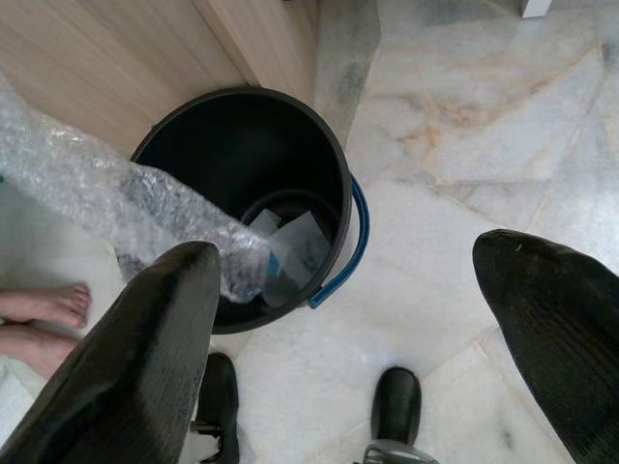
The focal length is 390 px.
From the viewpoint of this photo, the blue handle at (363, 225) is 50.0 centimeters away.
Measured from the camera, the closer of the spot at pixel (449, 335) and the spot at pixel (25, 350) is the spot at pixel (449, 335).
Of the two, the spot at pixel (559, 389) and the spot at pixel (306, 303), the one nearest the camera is the spot at pixel (559, 389).
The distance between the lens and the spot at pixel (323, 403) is 64.1 centimeters.
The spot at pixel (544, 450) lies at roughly 56.2 centimeters from the camera.
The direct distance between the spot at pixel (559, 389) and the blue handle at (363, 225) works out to 43.1 centimeters.
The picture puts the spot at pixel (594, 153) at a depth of 61.9 centimeters.
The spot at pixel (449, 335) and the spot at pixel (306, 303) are 31.3 centimeters apart.
